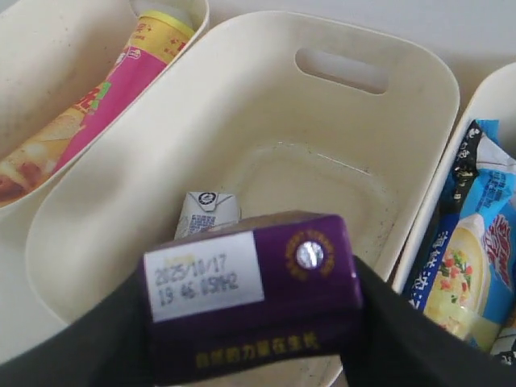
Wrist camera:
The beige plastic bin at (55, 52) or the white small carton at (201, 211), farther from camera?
The beige plastic bin is further away.

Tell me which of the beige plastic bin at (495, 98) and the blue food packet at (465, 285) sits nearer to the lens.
Should be the blue food packet.

